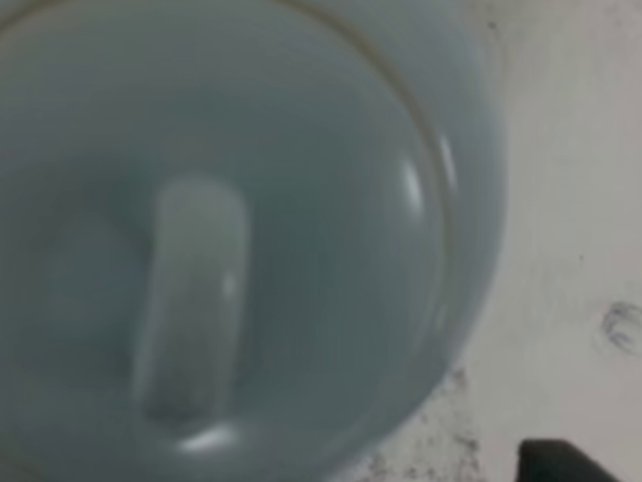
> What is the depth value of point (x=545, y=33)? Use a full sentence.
In this image, the depth of point (x=545, y=33) is roughly 16.1 centimeters.
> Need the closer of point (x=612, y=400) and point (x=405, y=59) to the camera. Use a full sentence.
Between point (x=405, y=59) and point (x=612, y=400), the nearer to the camera turns out to be point (x=405, y=59).
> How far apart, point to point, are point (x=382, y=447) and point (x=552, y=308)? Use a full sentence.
The distance separating point (x=382, y=447) and point (x=552, y=308) is roughly 4.0 centimeters.
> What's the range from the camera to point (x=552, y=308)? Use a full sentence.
The picture puts point (x=552, y=308) at a depth of 18.0 centimeters.
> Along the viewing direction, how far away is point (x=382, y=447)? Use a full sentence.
The range from the camera to point (x=382, y=447) is 18.3 centimeters.
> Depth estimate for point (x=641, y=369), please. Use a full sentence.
From where the picture was taken, point (x=641, y=369) is about 18.8 centimeters away.
